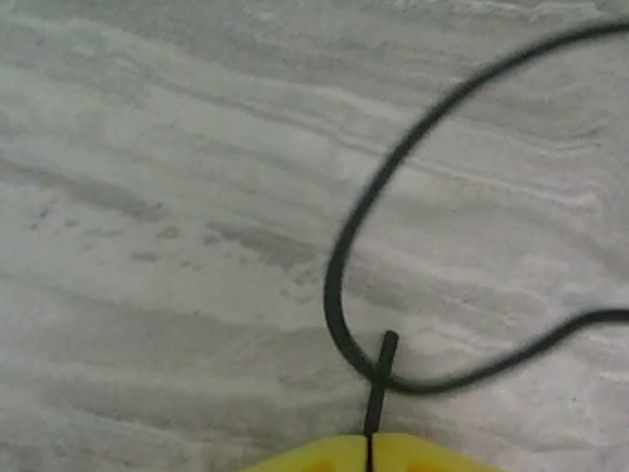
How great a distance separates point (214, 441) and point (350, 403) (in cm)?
1.8

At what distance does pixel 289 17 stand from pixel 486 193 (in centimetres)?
3.5

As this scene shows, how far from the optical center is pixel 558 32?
0.097m

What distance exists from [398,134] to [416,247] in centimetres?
1.5

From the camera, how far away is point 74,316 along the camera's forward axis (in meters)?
0.091

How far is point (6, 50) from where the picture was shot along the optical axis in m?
0.090

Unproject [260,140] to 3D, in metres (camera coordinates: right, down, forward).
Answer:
(-0.007, -0.012, 0.093)

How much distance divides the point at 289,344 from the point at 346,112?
31 mm

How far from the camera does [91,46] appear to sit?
91 millimetres

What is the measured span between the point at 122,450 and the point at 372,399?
0.105 ft

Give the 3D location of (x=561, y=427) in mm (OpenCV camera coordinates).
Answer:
(34, 26, 98)

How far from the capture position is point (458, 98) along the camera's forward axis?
9.6 centimetres

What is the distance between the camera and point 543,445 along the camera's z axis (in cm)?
9.7

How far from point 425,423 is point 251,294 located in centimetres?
2.9

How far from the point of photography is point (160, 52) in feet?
0.301

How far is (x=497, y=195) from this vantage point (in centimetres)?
9.6

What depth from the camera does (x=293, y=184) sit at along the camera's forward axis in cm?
9.4

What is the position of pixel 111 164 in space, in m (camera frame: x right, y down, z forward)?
(-0.025, -0.009, 0.091)
